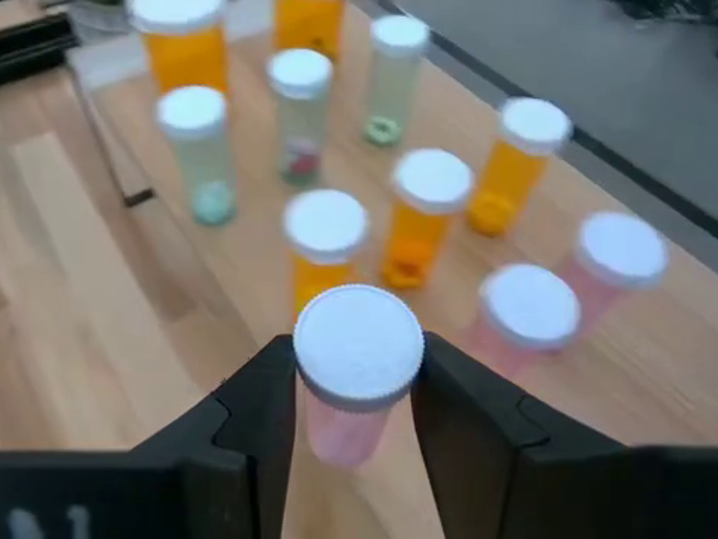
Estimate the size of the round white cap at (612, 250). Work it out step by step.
Actual span: about 2.8 cm
Edges: (578, 250), (666, 250)
Apparent span = 666 - 578 = 88 px
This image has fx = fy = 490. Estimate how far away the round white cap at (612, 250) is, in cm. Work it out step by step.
Distance = focal length * actual span / apparent span = 490 * 2.8 / 88 = 15.6 cm
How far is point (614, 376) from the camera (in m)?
0.196
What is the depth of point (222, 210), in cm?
23.1
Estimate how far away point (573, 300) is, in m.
0.145
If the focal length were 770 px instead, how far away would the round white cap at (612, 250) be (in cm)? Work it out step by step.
Distance = focal length * actual span / apparent span = 770 * 2.8 / 88 = 24.5 cm
